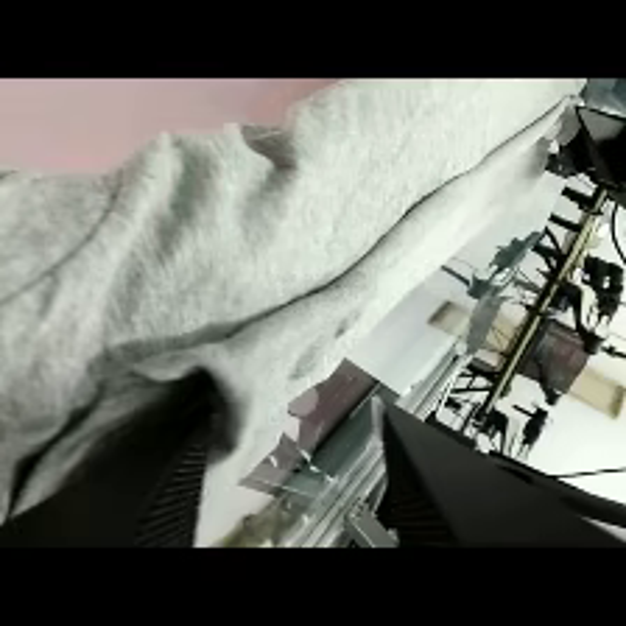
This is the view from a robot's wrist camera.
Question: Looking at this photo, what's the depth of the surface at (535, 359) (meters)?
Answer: 3.15 metres

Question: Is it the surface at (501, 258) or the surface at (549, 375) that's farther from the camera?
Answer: the surface at (549, 375)

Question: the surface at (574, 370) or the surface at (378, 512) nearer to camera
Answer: the surface at (378, 512)

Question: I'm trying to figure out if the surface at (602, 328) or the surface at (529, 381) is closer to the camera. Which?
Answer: the surface at (602, 328)

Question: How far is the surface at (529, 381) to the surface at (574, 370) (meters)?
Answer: 0.26 metres

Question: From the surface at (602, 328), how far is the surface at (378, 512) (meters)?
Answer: 2.00 metres

